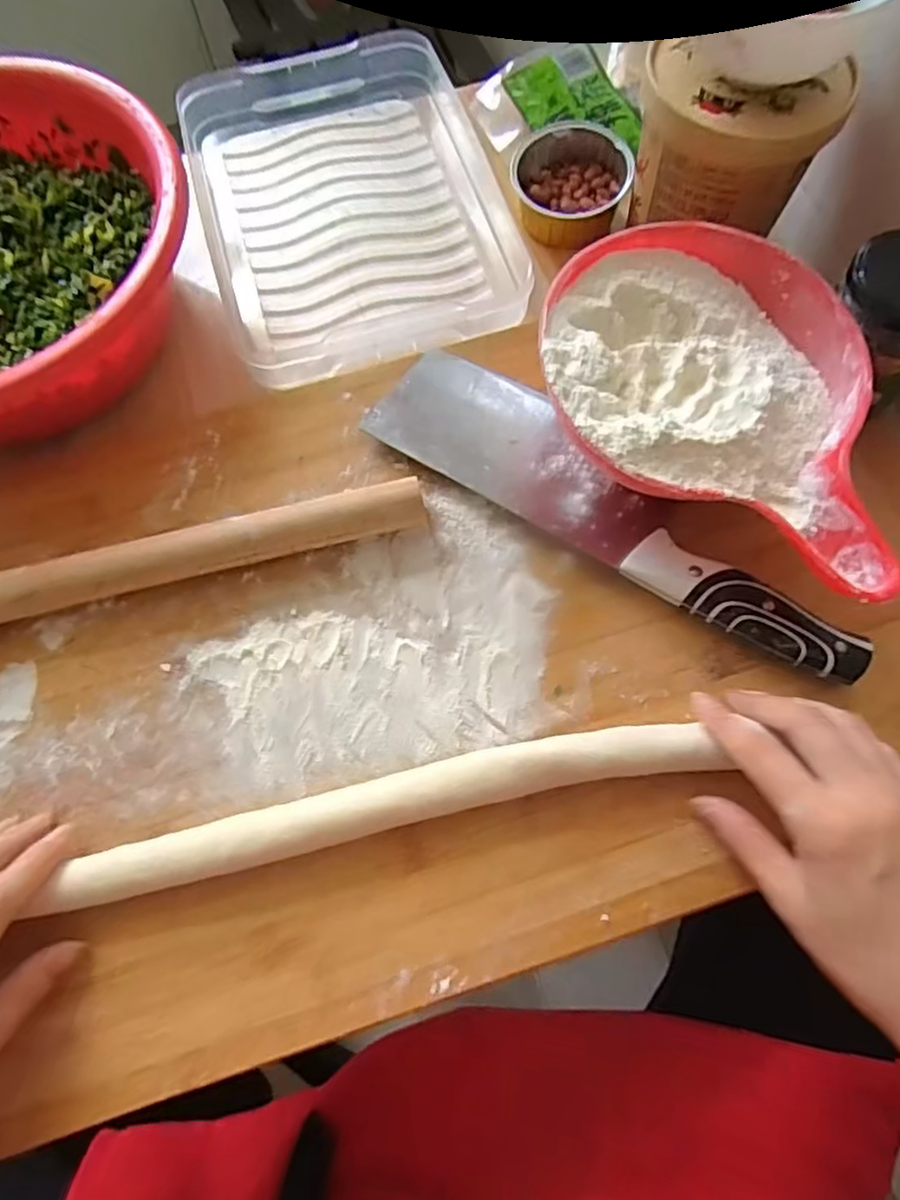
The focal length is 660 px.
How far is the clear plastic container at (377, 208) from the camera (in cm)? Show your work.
Opposite edges: (312, 51), (398, 360)
True span ≈ 22.9 cm
Span in pixels = √((398 - 312)² + (360 - 51)²) = 321 px
Depth = focal length × true span / span in pixels = 660 × 22.9 / 321 = 47.1 cm
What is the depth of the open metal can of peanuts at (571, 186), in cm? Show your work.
Opposite edges: (573, 121), (573, 252)
True span ≈ 9.2 cm
Span in pixels = 252 - 121 = 131 px
Depth = focal length × true span / span in pixels = 660 × 9.2 / 131 = 46.4 cm
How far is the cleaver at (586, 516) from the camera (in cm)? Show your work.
Opposite edges: (395, 383), (874, 652)
True span ≈ 30.6 cm
Span in pixels = √((874 - 395)² + (652 - 383)²) = 549 px
Depth = focal length × true span / span in pixels = 660 × 30.6 / 549 = 36.8 cm
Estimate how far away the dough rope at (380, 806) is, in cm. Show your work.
Opposite edges: (54, 879), (711, 738)
True span ≈ 31.8 cm
Span in pixels = √((711 - 54)² + (879 - 738)²) = 672 px
Depth = focal length × true span / span in pixels = 660 × 31.8 / 672 = 31.2 cm
